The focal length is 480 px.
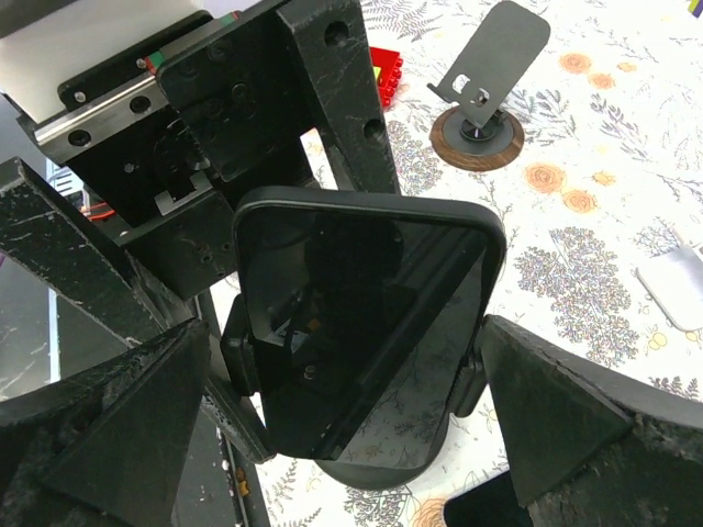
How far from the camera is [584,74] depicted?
53.6 cm

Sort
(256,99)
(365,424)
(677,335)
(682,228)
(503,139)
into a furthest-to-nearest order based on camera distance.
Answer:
(503,139) > (682,228) > (677,335) > (365,424) > (256,99)

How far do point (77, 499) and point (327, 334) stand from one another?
80 millimetres

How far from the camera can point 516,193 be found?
455 millimetres

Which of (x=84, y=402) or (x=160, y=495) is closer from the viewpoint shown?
(x=84, y=402)

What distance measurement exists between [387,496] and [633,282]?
0.27m

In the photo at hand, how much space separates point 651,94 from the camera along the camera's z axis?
0.51 metres

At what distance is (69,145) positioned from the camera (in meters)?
0.14

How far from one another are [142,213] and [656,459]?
168 millimetres

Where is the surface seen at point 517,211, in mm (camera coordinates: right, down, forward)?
(155, -49, 445)

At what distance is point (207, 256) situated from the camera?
19.1cm

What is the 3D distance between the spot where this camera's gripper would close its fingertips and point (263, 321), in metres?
0.03

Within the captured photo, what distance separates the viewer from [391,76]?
20.44 inches

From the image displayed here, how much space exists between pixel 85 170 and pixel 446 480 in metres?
0.30

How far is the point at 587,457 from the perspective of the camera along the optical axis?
84mm

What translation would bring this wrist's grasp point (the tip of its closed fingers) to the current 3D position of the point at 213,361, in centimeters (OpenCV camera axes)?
(-4.6, 1.4, 1.6)

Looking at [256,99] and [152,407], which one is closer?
[152,407]

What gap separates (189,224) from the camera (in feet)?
0.57

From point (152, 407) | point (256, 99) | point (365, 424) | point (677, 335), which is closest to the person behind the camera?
point (152, 407)

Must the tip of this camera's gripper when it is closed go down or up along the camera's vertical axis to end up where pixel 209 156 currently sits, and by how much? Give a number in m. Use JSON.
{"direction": "up", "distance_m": 0.055}

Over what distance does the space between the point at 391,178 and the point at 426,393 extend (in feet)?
0.24

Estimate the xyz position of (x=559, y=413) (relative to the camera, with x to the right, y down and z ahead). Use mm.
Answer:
(42, 30, 95)

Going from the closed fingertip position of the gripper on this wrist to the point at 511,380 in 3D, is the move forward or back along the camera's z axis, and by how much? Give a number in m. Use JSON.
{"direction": "back", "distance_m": 0.027}

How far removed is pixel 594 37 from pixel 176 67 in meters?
0.59

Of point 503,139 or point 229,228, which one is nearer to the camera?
point 229,228

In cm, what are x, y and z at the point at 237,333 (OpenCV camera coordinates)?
(-3.7, 2.3, 15.3)

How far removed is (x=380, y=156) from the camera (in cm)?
15.9
